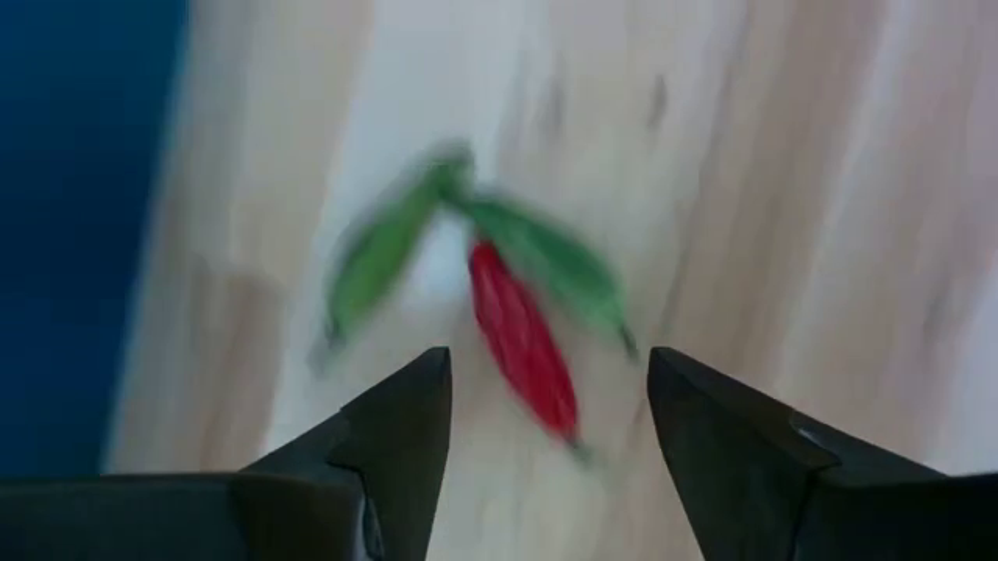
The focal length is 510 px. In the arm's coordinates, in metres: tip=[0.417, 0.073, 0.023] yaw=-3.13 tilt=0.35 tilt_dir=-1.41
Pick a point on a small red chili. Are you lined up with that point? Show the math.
Small red chili: pixel (523, 338)
Where the gripper would land: (548, 363)
Gap right in the image ≈ -0.006 m
Gap up in the image ≈ 0.006 m
Image right, in the arm's axes = (cos(yaw), sin(yaw)) = (cos(-3.13), sin(-3.13)) = (-1.000, -0.012)
Image up, in the arm's axes = (-sin(yaw), cos(yaw)) = (0.012, -1.000)
Move = gap right × image right + gap up × image up = -0.006 × (-1.000, -0.012) + 0.006 × (0.012, -1.000) = (0.006, -0.006) m
Goal = tip + move = (0.417, 0.073) + (0.006, -0.006) = (0.423, 0.067) m
Distance to move = √(0.006² + (-0.006)²) = 0.008 m
Lined up (within 0.02 m)? 0.008 < 0.02, so yes
